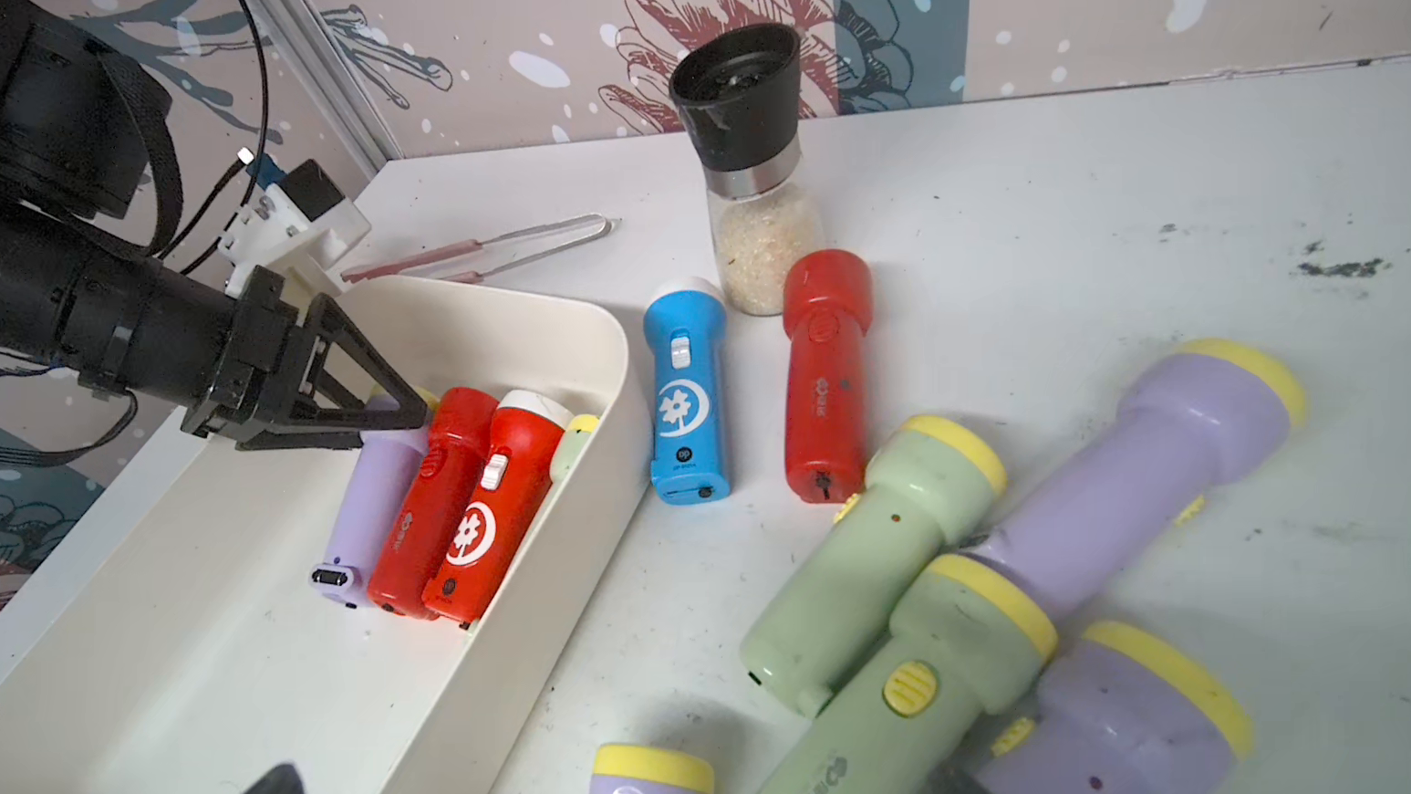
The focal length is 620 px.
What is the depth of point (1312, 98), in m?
0.317
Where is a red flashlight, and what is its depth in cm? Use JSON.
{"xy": [829, 293], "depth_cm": 30.6}
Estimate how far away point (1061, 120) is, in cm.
37.3
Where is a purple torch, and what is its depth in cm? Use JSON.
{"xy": [652, 787], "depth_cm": 20.9}
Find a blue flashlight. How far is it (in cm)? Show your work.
Pixel: (689, 316)
Edge pixels: (683, 278), (689, 503)
Size in pixels = √((689 − 683)² + (503 − 278)²) = 225 px
Real size ≈ 11.8 cm
Distance = focal length × real size / size in pixels = 620 × 11.8 / 225 = 32.5 cm
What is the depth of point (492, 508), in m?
0.313
